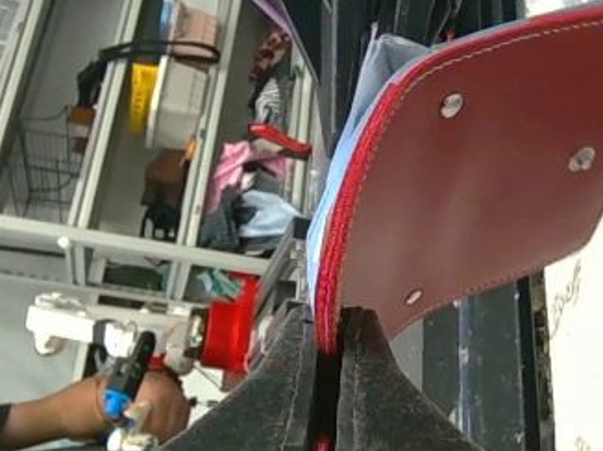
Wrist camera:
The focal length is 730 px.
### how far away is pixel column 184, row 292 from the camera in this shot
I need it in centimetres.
247.4 centimetres

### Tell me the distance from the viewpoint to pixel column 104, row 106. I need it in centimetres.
240.3 centimetres

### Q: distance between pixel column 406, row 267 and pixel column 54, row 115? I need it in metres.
2.469 metres

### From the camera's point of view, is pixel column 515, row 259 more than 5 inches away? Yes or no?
Yes

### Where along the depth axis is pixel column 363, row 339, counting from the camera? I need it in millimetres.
121 millimetres

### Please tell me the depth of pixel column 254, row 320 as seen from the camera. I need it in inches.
45.6 inches

